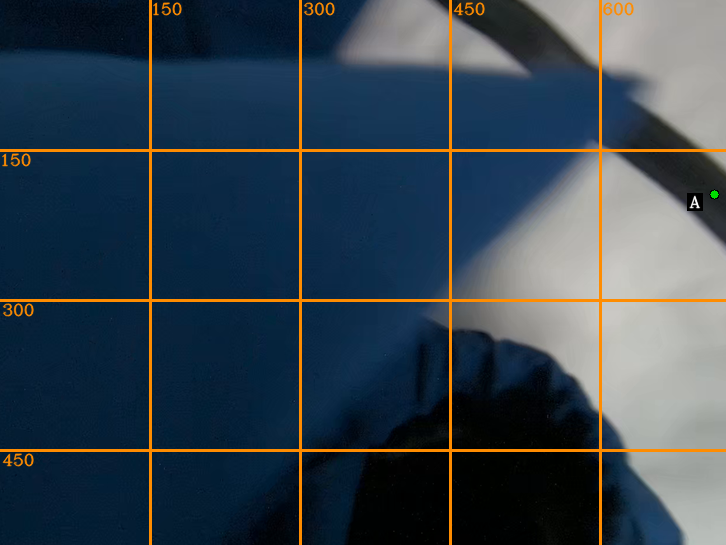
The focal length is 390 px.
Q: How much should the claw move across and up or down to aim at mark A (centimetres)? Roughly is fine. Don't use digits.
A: right: ten centimetres, up: six centimetres
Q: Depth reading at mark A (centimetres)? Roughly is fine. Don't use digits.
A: ten centimetres
